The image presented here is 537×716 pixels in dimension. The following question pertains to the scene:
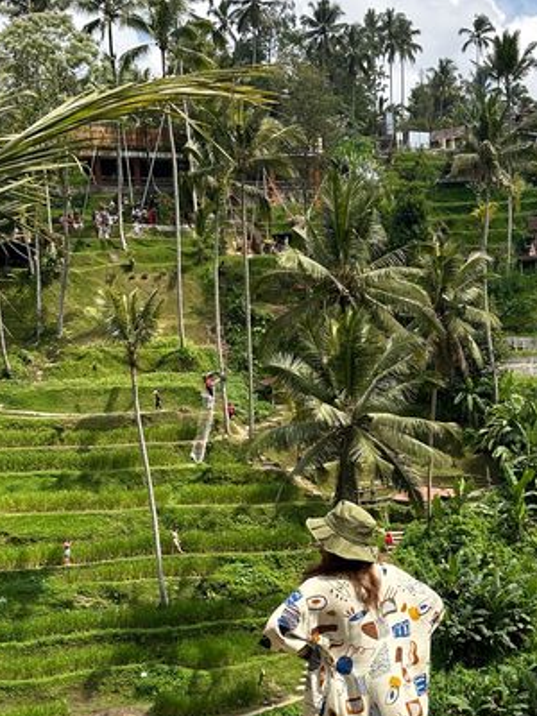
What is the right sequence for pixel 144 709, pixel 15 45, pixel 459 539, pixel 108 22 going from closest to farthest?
pixel 144 709 < pixel 459 539 < pixel 15 45 < pixel 108 22

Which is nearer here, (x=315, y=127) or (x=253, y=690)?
(x=253, y=690)

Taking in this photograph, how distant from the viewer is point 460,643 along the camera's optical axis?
19778 millimetres

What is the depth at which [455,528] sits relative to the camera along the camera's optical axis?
85.0 ft

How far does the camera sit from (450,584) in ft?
70.3

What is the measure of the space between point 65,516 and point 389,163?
47532 mm

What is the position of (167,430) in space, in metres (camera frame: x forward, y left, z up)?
(30.06, 3.25, -2.41)

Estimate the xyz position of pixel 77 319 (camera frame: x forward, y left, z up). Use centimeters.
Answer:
(3951, 797, 160)

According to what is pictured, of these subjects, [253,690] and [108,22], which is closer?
[253,690]

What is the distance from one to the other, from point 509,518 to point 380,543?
77.8ft

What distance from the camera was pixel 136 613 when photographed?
22.2 metres

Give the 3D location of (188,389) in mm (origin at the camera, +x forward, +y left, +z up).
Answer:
(33583, 2845, -1177)

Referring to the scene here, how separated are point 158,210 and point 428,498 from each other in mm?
28773

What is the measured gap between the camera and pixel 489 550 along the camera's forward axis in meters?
24.5

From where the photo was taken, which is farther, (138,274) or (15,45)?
(138,274)

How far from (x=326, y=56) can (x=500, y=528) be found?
2218 inches

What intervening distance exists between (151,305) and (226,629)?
27.2 ft

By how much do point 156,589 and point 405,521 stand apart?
935 cm

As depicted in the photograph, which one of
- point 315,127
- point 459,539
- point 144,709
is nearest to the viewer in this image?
point 144,709

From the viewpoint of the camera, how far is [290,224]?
4797 centimetres

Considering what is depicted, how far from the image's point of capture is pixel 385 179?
5952cm

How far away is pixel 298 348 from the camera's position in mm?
22345

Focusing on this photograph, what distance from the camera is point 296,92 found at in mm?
49638
